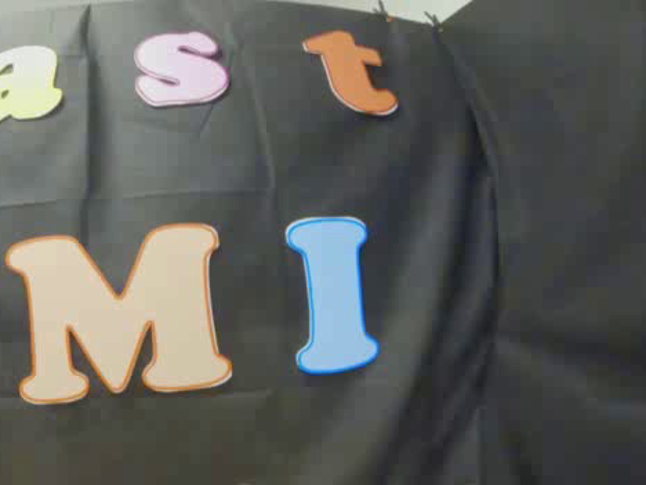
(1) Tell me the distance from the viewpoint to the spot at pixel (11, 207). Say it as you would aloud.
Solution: twenty-six inches
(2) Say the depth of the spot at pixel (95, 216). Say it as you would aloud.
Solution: twenty-eight inches
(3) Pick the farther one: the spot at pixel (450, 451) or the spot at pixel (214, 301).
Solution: the spot at pixel (450, 451)
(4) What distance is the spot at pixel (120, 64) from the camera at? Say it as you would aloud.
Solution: thirty-three inches
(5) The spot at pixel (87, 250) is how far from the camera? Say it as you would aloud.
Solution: twenty-seven inches
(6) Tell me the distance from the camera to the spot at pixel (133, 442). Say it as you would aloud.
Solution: twenty-five inches
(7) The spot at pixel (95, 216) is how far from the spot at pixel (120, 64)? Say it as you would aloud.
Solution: seventeen inches
